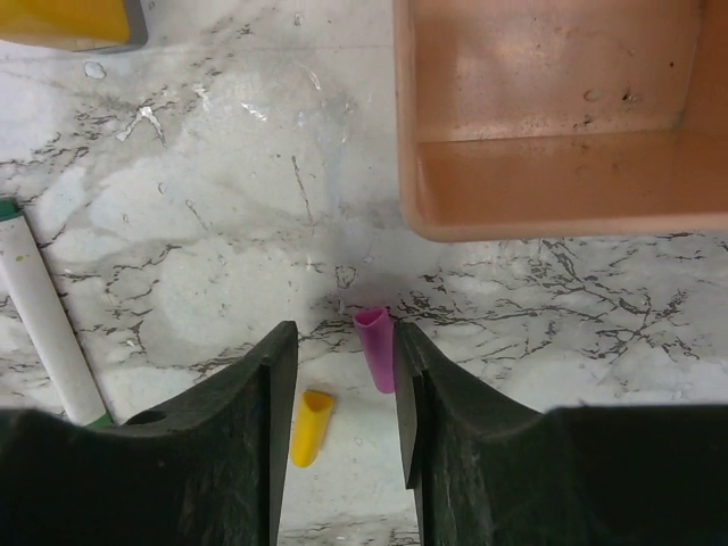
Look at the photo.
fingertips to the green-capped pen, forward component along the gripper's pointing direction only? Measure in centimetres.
Approximately 1.0 cm.
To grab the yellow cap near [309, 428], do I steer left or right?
Left for the yellow cap near [309, 428].
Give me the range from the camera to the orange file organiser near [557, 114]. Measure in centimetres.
Roughly 13.1 cm from the viewpoint.
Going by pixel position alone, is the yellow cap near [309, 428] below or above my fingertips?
The yellow cap near [309, 428] appears below the fingertips in the shot.
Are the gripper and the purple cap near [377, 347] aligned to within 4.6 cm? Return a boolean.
true
